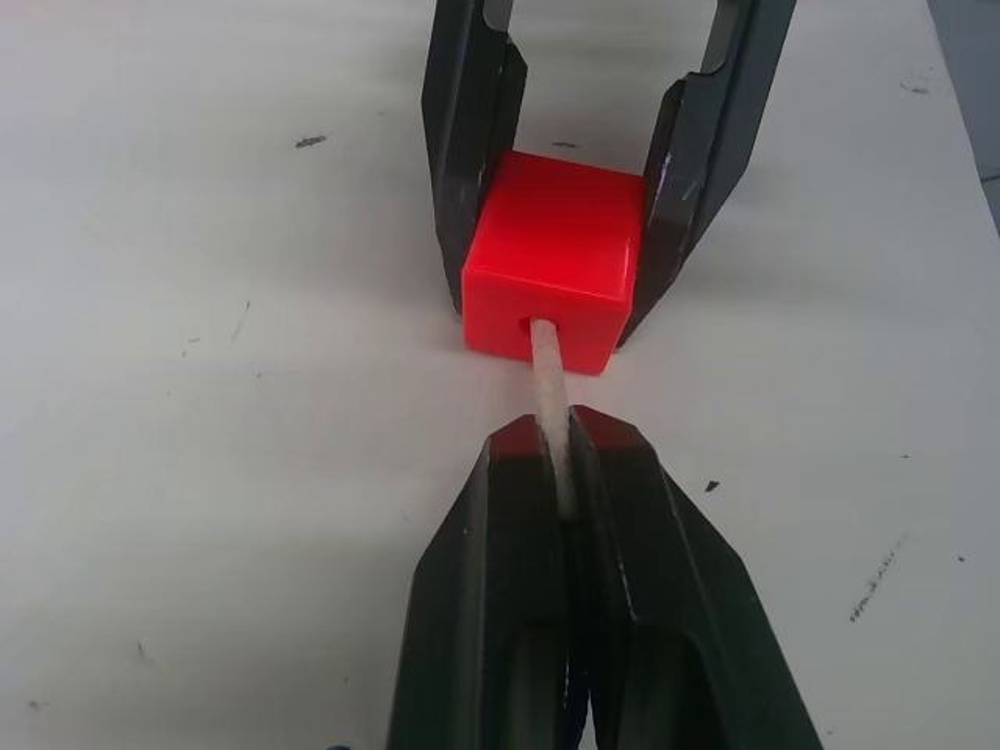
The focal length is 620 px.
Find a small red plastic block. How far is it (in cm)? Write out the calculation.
Pixel: (553, 253)
Endpoints: (473, 246), (633, 279)
Size in the image = sqrt((633 - 473)^2 + (279 - 246)^2) = 163 px
Physical size ≈ 2.8 cm
Depth = focal length * physical size / size in the image = 620 * 2.8 / 163 = 10.7 cm
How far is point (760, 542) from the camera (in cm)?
10.8
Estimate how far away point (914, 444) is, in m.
0.117
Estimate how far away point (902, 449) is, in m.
0.117
